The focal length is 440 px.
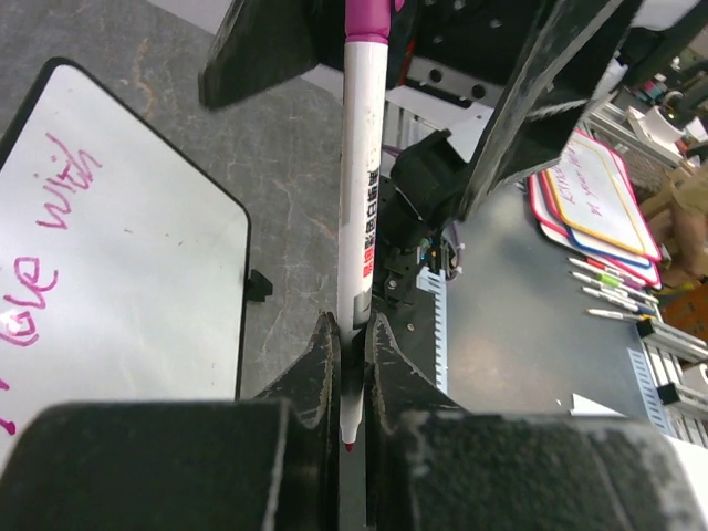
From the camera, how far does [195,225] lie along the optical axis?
37.1 centimetres

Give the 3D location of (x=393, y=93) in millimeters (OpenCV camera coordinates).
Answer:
(57, -304, 758)

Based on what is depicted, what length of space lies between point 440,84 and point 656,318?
77.1 cm

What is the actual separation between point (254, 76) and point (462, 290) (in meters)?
0.469

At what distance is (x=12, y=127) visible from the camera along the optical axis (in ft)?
0.840

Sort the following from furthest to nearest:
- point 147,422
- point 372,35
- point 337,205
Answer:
point 337,205
point 372,35
point 147,422

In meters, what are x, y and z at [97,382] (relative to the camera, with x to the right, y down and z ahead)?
(-0.151, 0.066, 0.246)

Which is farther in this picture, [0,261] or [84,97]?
[84,97]

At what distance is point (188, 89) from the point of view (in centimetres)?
55.2

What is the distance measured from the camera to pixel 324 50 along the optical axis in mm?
192

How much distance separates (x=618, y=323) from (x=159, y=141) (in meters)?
0.710

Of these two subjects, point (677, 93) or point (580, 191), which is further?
point (677, 93)

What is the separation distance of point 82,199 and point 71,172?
0.020m

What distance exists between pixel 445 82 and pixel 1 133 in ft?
1.427

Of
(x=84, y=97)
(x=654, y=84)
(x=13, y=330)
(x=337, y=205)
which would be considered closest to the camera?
(x=13, y=330)

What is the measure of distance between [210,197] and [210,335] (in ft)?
0.442

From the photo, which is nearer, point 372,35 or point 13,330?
point 372,35

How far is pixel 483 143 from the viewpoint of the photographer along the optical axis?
12.1 centimetres

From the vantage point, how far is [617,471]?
3.0 cm

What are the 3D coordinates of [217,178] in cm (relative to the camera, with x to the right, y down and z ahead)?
(-16.3, -10.0, 49.3)

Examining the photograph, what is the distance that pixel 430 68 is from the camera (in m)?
0.190

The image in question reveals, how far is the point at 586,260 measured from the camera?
0.753 metres

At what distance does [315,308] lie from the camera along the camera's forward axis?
0.459 meters
